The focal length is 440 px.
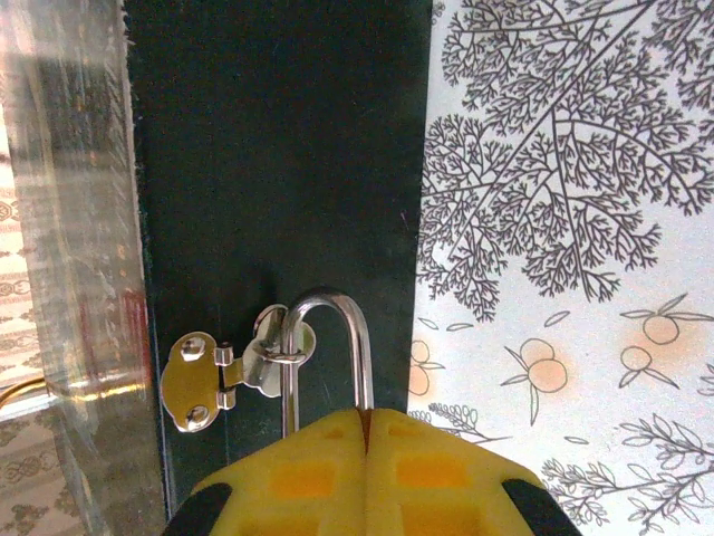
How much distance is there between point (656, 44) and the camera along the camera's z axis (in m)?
0.09

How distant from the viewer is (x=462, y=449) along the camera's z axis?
0.238 ft

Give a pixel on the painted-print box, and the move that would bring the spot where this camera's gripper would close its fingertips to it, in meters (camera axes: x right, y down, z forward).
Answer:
(279, 144), offset (-0.018, -0.060, -0.005)

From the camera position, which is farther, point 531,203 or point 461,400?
point 461,400

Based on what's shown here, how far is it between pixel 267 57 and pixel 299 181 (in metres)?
0.03

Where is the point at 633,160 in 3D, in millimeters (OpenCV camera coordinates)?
(61, -24, 96)

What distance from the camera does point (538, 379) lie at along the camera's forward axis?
0.391ft

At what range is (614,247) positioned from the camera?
0.10 meters

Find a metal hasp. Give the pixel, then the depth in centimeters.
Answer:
(212, 381), 8.9 centimeters

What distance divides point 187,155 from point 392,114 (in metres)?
0.06

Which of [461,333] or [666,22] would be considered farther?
[461,333]

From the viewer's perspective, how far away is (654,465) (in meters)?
0.10

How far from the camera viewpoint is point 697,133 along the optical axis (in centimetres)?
8.7

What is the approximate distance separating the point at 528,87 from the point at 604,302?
0.186ft

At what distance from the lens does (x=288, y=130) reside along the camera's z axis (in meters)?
0.09

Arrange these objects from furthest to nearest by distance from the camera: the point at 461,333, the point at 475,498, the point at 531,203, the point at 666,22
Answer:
the point at 461,333
the point at 531,203
the point at 666,22
the point at 475,498

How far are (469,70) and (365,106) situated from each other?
0.04 m

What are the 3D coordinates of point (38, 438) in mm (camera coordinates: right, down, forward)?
(-521, 276, 697)

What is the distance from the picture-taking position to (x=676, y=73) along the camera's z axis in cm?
8.8
